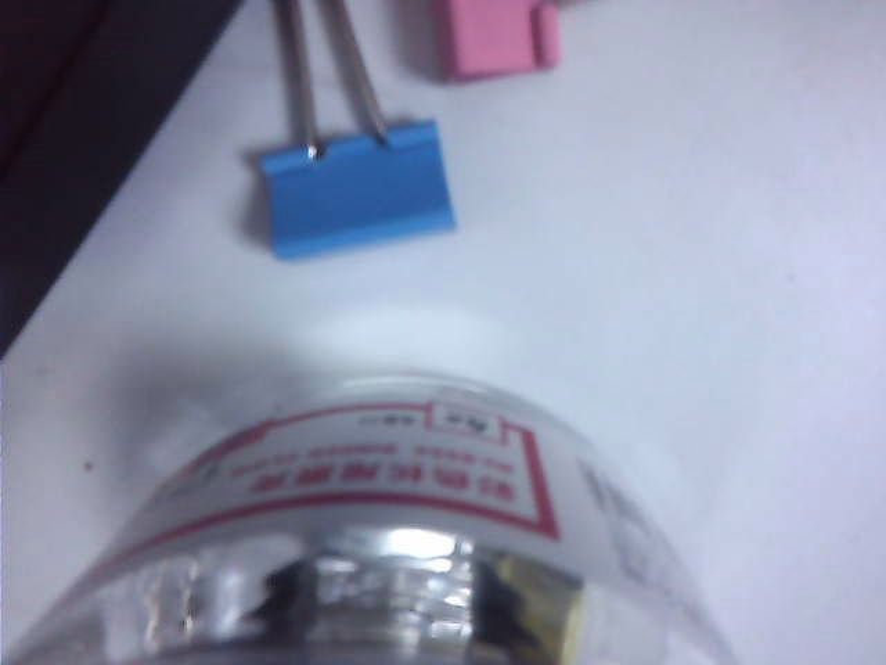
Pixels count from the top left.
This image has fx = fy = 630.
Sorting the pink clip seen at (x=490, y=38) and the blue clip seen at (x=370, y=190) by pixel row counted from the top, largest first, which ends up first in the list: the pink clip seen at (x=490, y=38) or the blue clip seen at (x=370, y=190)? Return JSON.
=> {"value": "the blue clip"}
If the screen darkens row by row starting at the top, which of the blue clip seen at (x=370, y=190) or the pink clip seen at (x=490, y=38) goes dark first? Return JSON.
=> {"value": "the pink clip"}
